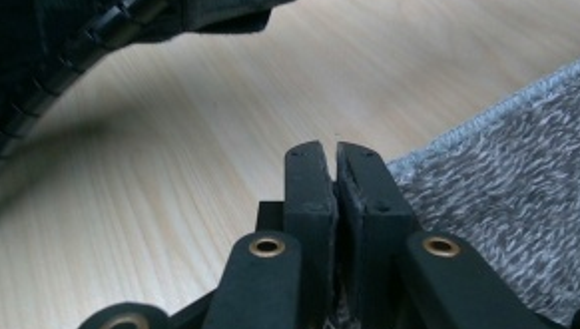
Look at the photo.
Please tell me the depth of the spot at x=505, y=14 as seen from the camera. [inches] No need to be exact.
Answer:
10 in
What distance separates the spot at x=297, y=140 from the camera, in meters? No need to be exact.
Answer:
0.20 m
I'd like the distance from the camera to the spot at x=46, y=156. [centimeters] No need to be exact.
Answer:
20 cm
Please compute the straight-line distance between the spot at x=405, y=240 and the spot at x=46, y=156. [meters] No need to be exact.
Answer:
0.19 m
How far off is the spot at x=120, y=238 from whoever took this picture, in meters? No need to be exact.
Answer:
0.18 m
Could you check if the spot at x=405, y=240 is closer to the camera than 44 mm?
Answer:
no
